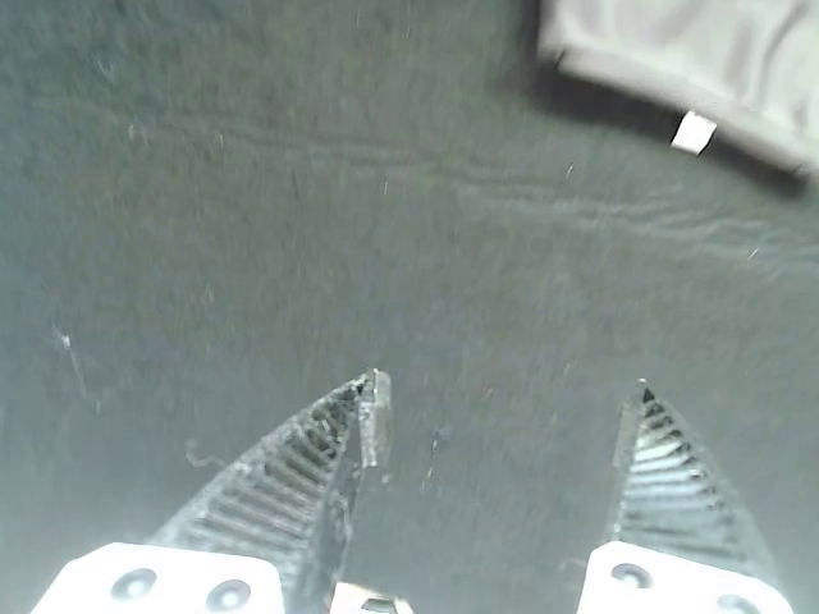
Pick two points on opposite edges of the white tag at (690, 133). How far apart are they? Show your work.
True size: about 1.7 cm
Opposite edges: (677, 127), (709, 143)
Apparent size = sqrt((709 - 677)^2 + (143 - 127)^2) = 36 px
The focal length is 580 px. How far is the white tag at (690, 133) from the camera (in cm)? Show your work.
Depth = focal length * true size / apparent size = 580 * 1.7 / 36 = 27.4 cm
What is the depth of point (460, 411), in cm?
28.3
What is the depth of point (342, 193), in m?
0.27
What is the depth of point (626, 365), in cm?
28.4
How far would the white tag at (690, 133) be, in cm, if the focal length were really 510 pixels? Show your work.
Depth = focal length * true size / apparent size = 510 * 1.7 / 36 = 24.1 cm
